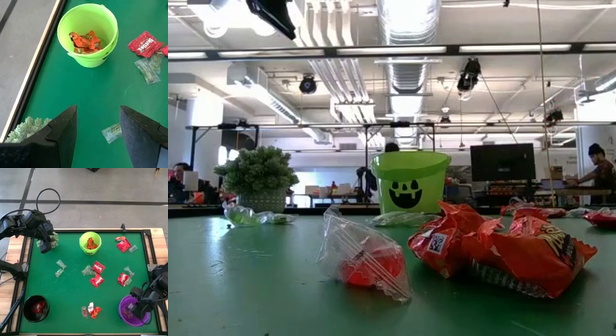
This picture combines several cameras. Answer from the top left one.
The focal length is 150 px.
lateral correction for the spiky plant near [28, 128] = Left
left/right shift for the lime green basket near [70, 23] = 5.2 centimetres left
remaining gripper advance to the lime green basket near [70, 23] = 34.6 centimetres
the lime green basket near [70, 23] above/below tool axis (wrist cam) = 7.4 centimetres up
